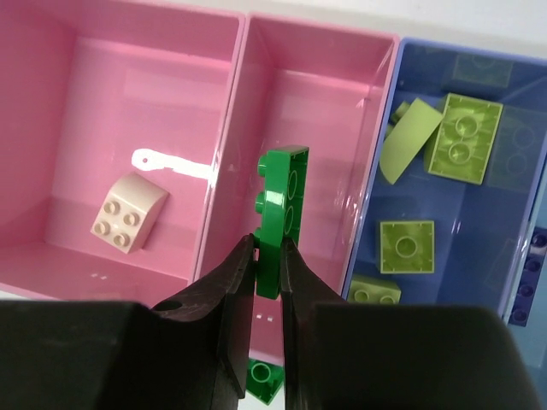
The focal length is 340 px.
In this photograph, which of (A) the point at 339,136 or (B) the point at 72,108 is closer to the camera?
(A) the point at 339,136

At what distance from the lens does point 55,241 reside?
0.253 metres

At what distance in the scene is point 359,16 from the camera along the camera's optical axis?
0.733 feet

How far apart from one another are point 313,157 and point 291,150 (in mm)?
95

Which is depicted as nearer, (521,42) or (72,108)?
(521,42)

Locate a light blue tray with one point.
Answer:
[538,342]

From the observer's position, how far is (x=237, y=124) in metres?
0.176

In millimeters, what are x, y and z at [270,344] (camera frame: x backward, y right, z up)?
(-173, -5, -73)

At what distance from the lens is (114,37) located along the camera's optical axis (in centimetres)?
23.1

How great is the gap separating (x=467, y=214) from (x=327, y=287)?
0.156 m

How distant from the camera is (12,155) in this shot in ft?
0.703

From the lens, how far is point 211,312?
6.7 cm

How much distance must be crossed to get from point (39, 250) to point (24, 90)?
110 millimetres

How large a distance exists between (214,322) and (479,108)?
0.651 feet

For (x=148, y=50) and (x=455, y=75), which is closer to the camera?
(x=455, y=75)

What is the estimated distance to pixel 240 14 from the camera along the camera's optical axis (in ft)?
0.529

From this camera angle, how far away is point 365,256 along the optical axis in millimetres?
225

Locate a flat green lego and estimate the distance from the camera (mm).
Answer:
(281,201), 134 mm

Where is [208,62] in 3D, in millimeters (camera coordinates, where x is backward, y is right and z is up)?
(-233, -50, 98)
